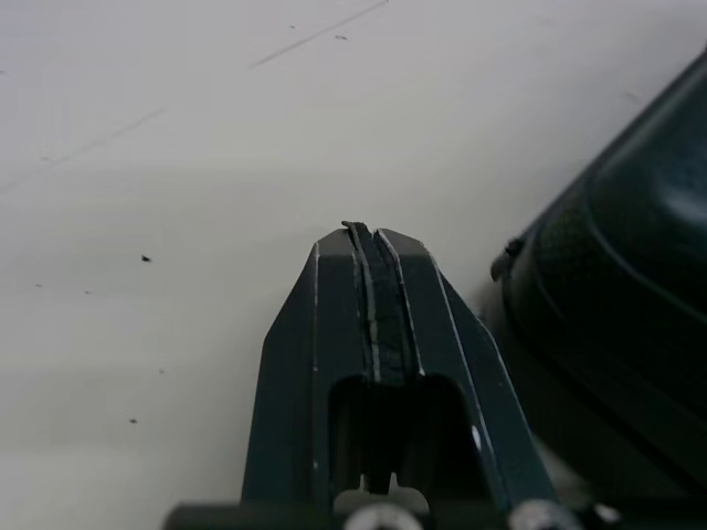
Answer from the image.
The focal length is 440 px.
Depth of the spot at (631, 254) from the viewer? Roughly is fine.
Around 7 cm
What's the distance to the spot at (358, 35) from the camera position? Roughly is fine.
Around 19 cm
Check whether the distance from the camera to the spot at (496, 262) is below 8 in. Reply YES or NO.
YES
